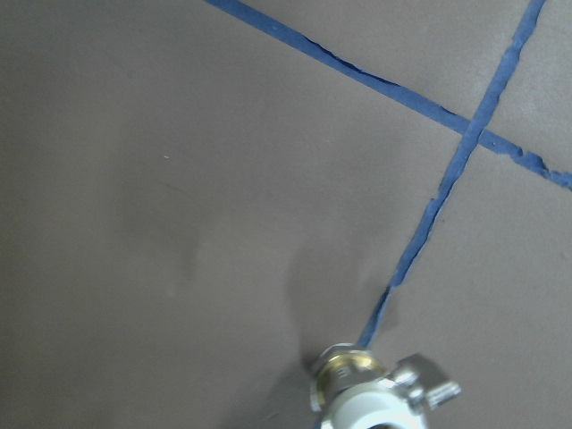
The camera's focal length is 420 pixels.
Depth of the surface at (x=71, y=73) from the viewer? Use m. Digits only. 0.254
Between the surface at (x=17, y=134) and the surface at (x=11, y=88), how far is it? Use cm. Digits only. 2.9
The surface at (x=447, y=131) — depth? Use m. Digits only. 0.251
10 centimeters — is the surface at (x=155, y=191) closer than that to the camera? no
